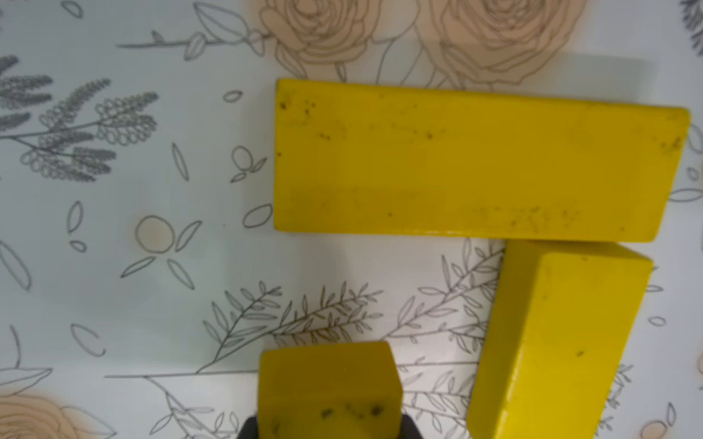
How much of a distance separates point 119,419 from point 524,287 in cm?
11.5

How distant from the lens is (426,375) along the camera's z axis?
0.385ft

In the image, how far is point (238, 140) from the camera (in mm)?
90

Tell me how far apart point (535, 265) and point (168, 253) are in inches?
3.55

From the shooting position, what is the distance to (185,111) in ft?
0.282

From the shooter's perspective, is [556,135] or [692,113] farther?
[692,113]

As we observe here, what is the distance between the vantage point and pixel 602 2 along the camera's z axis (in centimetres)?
9.5

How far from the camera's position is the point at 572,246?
0.099 m

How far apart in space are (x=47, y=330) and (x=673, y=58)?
0.559ft

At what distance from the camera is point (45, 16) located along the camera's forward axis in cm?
7.6

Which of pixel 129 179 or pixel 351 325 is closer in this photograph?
pixel 129 179

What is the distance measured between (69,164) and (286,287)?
0.191ft

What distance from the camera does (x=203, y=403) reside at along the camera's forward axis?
0.108m

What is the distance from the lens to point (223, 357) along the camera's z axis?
0.345ft

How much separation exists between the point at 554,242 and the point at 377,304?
1.83 inches

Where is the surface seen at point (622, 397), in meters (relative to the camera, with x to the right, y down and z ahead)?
(0.086, 0.053, 0.132)

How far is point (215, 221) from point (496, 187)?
0.217ft

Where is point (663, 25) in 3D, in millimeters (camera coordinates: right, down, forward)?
(74, -44, 99)

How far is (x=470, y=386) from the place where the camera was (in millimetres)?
121

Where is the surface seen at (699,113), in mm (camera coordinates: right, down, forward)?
(89, -26, 107)
